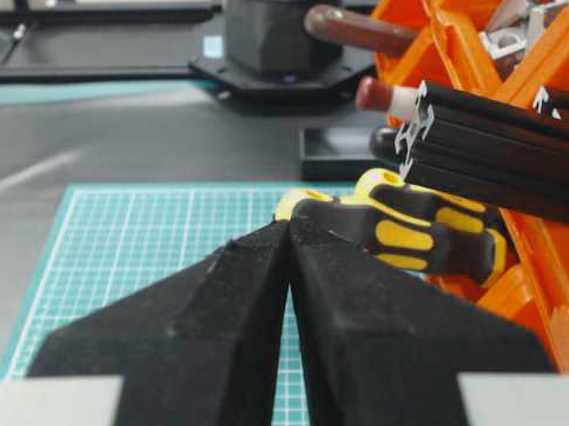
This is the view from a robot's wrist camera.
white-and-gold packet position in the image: White-and-gold packet not found
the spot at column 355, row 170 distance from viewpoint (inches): 23
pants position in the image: No pants in this image
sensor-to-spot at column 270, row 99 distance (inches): 27
